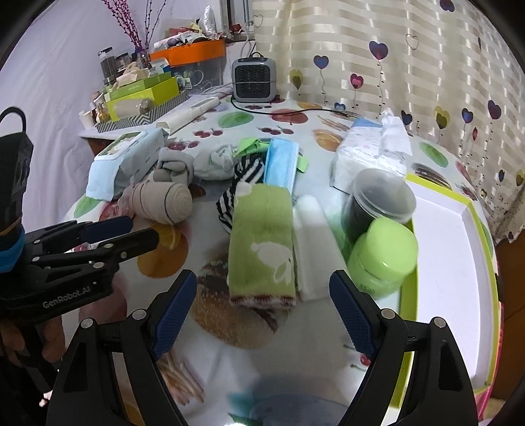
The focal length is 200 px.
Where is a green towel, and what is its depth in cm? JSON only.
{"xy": [261, 281], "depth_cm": 14.2}
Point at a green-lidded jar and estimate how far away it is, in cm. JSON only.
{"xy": [383, 256], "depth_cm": 12.2}
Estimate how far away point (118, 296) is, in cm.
16.6
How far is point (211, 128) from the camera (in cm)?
38.9
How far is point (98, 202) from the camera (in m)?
0.265
